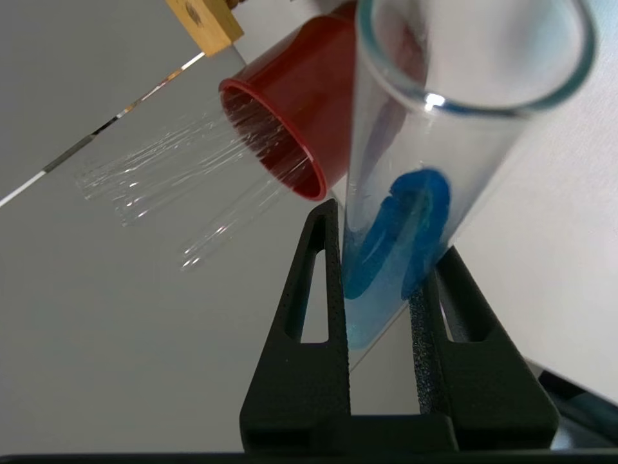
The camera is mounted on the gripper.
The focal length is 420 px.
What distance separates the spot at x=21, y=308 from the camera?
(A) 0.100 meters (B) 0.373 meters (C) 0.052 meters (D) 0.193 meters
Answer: (B) 0.373 meters
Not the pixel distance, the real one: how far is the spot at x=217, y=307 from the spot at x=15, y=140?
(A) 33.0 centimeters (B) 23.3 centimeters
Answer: (B) 23.3 centimeters
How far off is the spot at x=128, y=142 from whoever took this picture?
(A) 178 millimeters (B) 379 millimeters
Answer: (B) 379 millimeters
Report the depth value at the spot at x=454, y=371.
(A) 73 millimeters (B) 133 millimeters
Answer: (A) 73 millimeters
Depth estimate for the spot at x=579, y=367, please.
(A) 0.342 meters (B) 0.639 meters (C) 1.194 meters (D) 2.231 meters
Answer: (A) 0.342 meters
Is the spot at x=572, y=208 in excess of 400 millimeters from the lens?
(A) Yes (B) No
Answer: (B) No
